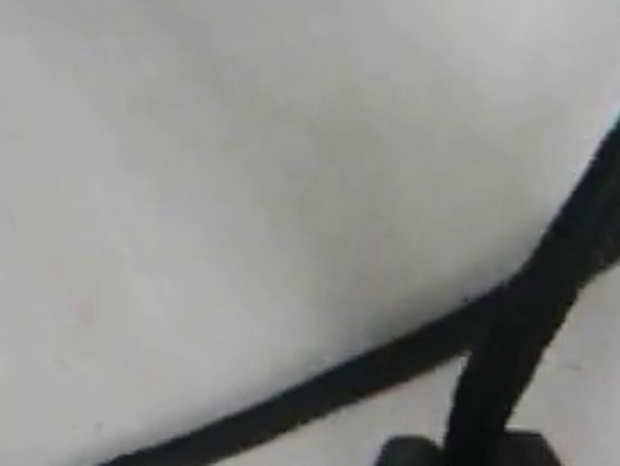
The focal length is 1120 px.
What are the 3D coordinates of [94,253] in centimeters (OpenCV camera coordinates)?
(-3.2, 0.3, 17.1)

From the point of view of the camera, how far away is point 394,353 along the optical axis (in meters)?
0.165

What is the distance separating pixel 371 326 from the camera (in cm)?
16.6

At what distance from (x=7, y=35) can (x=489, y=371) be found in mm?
88

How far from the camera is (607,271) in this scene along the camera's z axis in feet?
0.523

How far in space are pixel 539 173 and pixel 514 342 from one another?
0.043 meters

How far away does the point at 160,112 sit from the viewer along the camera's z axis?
16.6cm

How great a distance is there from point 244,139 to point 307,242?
0.057 ft

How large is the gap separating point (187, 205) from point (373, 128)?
0.030 meters

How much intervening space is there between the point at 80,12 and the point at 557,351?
0.277ft

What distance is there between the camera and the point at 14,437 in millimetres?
178

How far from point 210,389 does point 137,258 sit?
23 mm

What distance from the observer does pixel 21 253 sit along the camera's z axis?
173 millimetres

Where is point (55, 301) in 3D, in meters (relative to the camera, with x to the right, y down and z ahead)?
(-0.038, 0.010, 0.173)

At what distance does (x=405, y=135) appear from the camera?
0.161 m

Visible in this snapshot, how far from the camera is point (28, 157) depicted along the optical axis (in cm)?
17.0

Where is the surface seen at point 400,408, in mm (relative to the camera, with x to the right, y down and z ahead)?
(14, 26, 168)

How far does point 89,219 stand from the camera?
0.170 m
